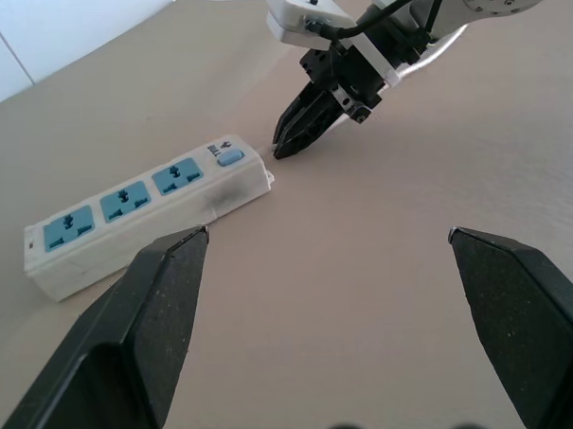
**The surface at [144, 366] and the surface at [192, 153]: which is further from the camera?**
The surface at [192, 153] is further away.

**The surface at [144, 366] to the surface at [186, 199], how far?**
About 23.5 cm.

**Compare the surface at [186, 199] with the surface at [169, 252]: which one is closer to the camera?**
The surface at [169, 252] is nearer.

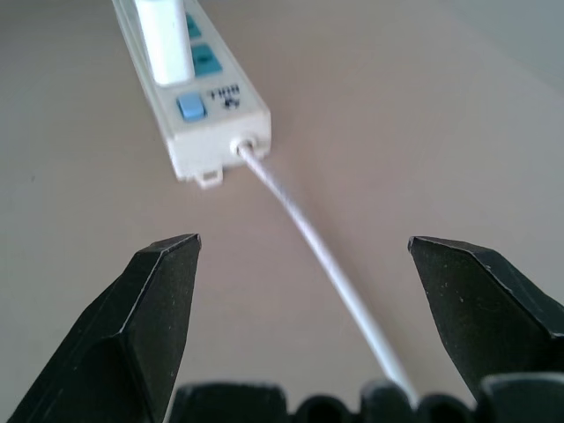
**The surface at [470, 182] and the surface at [149, 273]: which is further from the camera?**
The surface at [470, 182] is further away.

**The surface at [500, 87] to the surface at [470, 182], how far?**
About 12.8 cm.

**Compare the surface at [500, 87] with the surface at [71, 187]: which one is closer to the camera?**
The surface at [71, 187] is nearer.

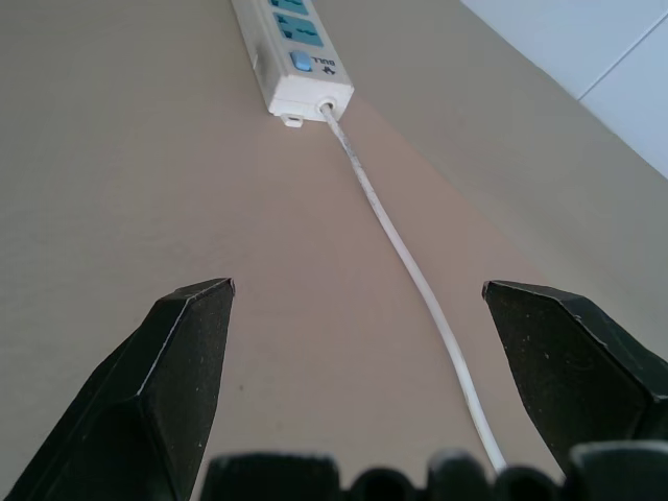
**The surface at [586, 333] and the surface at [491, 295]: which is further from the camera?**
The surface at [491, 295] is further away.

**The surface at [294, 366] to the surface at [506, 352], how far?**
About 13.3 cm.

**Compare the surface at [294, 366] with the surface at [506, 352]: which one is closer to the camera?**
The surface at [506, 352] is nearer.

